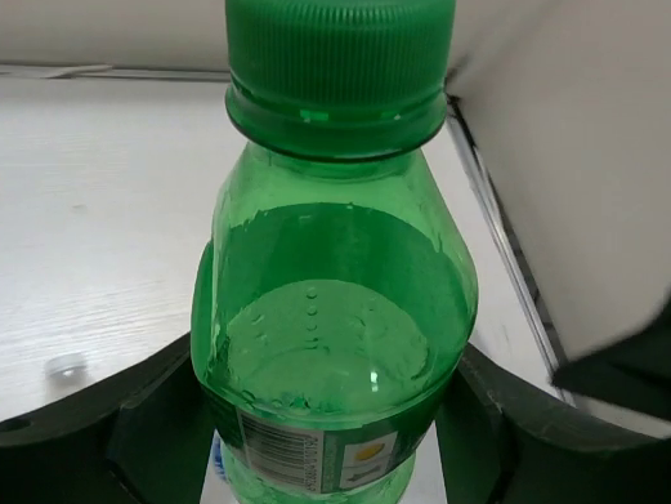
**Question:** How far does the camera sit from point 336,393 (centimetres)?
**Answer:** Roughly 9 cm.

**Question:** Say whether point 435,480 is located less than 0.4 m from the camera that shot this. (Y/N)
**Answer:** N.

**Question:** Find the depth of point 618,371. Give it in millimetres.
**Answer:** Roughly 290 mm.

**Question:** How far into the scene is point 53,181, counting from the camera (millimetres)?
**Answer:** Roughly 554 mm.

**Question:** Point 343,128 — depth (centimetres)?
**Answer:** Roughly 8 cm.

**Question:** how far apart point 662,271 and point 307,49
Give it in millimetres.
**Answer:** Roughly 793 mm.

